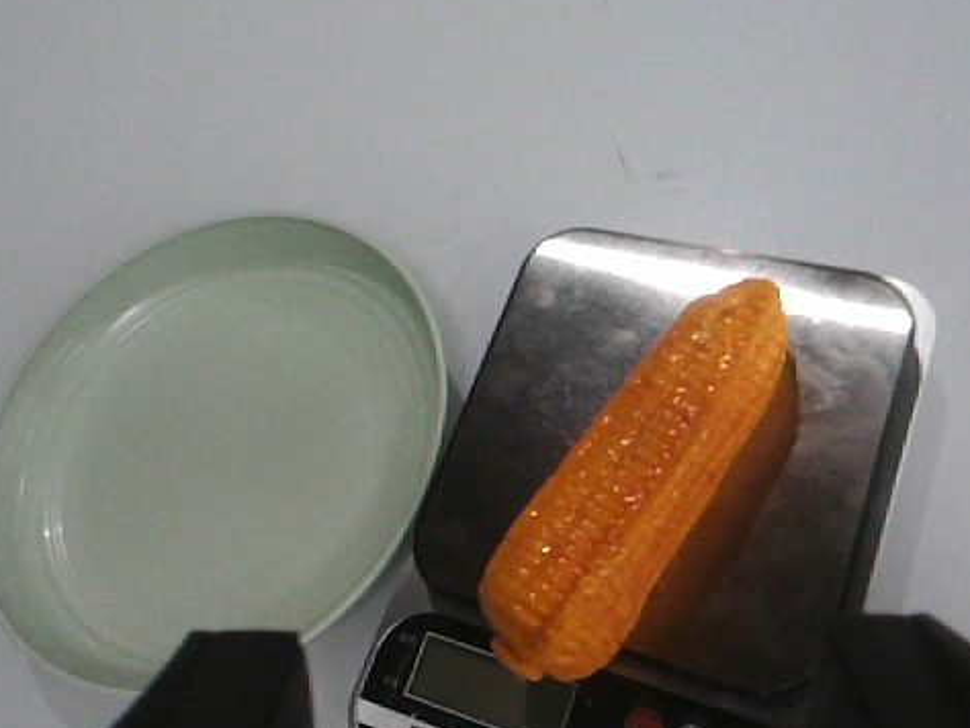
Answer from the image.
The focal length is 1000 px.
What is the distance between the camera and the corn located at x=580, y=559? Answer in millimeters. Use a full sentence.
The range from the camera to the corn located at x=580, y=559 is 269 mm.

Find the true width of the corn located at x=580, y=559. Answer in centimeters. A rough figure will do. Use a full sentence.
The physical width of the corn located at x=580, y=559 comes out to 4 cm.

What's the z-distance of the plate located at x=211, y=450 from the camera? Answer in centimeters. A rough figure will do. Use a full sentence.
The z-distance from the camera to the plate located at x=211, y=450 is 40 cm.

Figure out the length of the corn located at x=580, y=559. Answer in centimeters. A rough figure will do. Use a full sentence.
The span of the corn located at x=580, y=559 along its longest direction is 13 cm.

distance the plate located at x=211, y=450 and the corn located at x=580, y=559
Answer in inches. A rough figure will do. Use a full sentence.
Measured in 3D, the distance from the plate located at x=211, y=450 to the corn located at x=580, y=559 is 8 in.

